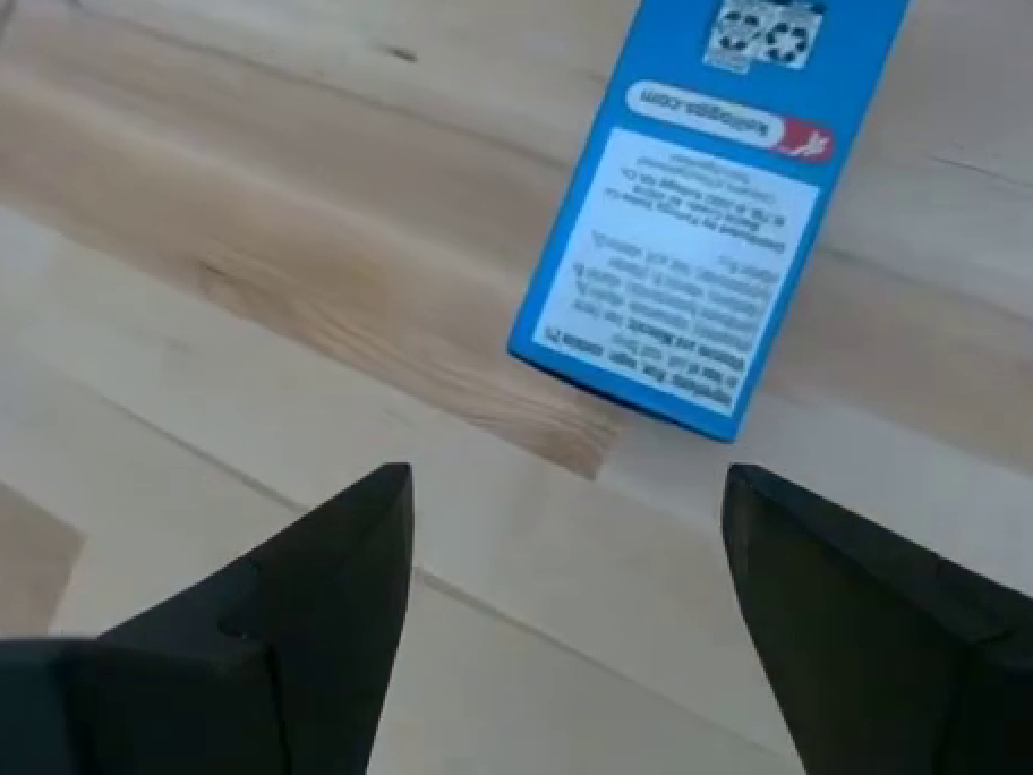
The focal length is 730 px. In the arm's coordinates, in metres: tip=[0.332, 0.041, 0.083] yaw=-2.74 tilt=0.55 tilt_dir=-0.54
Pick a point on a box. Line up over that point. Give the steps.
Box: at (746, 80)
Spot straight below the gripper: (659, 467)
Gap right in the image ≈ 0.025 m
Gap up in the image ≈ 0.070 m
Image right, in the arm's axes = (cos(yaw), sin(yaw)) = (cos(-2.74), sin(-2.74)) = (-0.920, -0.391)
Image up, in the arm's axes = (-sin(yaw), cos(yaw)) = (0.391, -0.920)
Move = gap right × image right + gap up × image up = 0.025 × (-0.920, -0.391) + 0.070 × (0.391, -0.920) = (0.004, -0.074) m
Target = tip + move = (0.332, 0.041) + (0.004, -0.074) = (0.336, -0.033) m
Distance to move = √(0.004² + (-0.074)²) = 0.074 m
Lined up already (within 0.02 m)? 0.074 ≥ 0.02, so no
